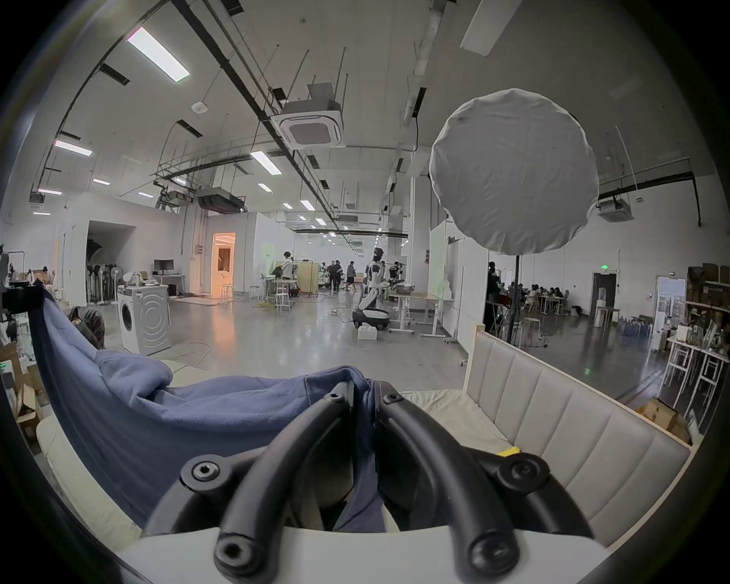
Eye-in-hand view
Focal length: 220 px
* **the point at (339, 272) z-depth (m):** 7.01
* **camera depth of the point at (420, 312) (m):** 5.50
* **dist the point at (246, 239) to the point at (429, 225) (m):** 5.85
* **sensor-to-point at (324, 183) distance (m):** 7.45
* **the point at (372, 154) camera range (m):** 6.07
